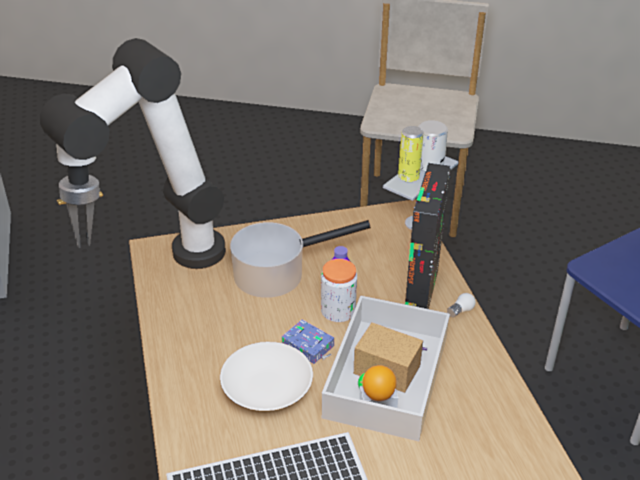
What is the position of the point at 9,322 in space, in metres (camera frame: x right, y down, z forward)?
(-1.139, 0.303, 3.172)

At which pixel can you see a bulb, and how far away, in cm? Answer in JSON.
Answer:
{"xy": [461, 305], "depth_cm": 196.4}

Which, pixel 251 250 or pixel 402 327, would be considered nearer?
pixel 402 327

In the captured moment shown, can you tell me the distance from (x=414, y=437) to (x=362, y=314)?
0.347 metres

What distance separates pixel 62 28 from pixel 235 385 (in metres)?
3.199

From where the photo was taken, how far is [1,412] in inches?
111.63

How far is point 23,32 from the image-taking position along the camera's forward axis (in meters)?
4.502

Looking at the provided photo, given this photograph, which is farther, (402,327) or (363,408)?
(402,327)

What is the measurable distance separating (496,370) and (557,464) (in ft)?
0.843

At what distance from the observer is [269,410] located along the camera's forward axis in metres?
1.714

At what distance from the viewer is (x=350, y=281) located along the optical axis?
189.8 cm

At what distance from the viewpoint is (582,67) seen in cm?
398.7

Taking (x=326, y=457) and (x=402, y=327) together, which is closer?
(x=326, y=457)

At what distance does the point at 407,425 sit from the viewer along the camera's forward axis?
167.9cm

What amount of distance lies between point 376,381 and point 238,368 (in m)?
0.321

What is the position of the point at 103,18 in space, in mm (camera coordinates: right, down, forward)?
(-1091, -1116, 4354)

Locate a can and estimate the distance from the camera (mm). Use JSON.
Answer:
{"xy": [433, 143], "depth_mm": 2107}

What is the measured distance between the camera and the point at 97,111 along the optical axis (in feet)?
5.709

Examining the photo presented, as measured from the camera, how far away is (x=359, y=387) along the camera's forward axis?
177.7cm
